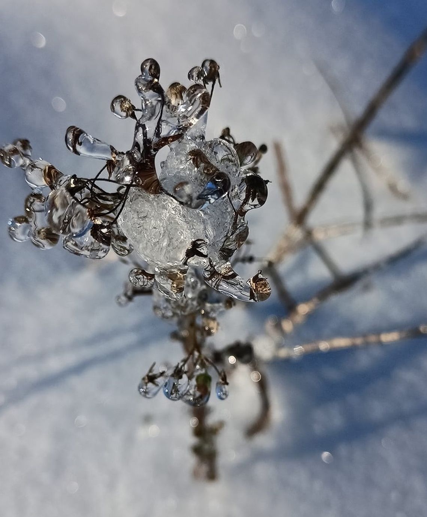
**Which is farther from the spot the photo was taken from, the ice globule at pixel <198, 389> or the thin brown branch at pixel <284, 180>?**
The thin brown branch is further.

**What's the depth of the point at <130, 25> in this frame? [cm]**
The depth is 30.2 cm.

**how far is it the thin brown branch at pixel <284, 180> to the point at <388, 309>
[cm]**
Somewhere around 6.3 cm.

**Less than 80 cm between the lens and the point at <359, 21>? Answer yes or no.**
Yes

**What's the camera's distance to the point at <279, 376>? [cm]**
Estimated at 28.4 cm.

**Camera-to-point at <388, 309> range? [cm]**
Around 28.9 cm.

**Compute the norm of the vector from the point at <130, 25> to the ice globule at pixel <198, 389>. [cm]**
Around 16.0 cm.

